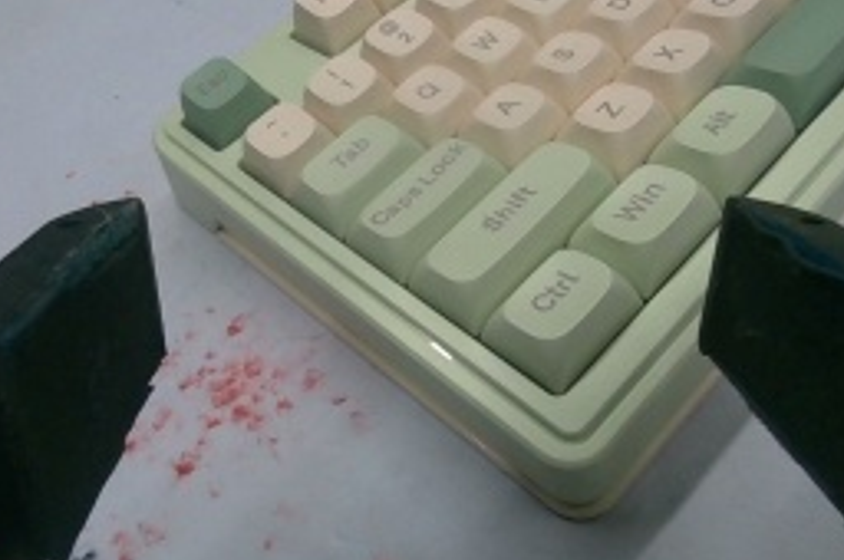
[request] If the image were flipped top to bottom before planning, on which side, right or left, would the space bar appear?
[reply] Right
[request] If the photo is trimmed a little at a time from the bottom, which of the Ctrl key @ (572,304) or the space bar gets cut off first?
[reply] The Ctrl key
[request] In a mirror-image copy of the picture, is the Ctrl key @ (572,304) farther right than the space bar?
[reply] Yes
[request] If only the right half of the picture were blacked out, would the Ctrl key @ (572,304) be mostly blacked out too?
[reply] Yes
